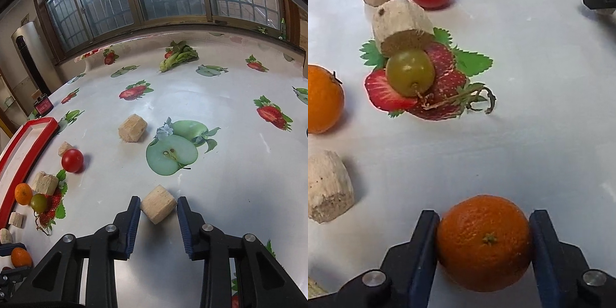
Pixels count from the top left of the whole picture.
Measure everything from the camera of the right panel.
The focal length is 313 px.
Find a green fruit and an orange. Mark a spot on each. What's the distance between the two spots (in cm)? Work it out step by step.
Green fruit: pixel (410, 71), depth ≈ 15.2 cm
Orange: pixel (485, 243), depth ≈ 9.8 cm
Difference across the image ≈ 7.7 cm
Depth difference = 15.2 - 9.8 = 5.4 cm
Straight-line distance = √(difference across the image² + depth difference²) = √(7.7² + 5.4²) = 9.4 cm
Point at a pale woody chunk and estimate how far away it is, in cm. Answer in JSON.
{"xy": [325, 187], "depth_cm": 11.4}
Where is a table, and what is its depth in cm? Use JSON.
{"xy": [550, 121], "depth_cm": 17.0}
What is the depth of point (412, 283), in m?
0.08
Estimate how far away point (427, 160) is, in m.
0.15
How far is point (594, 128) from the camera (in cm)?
17.1
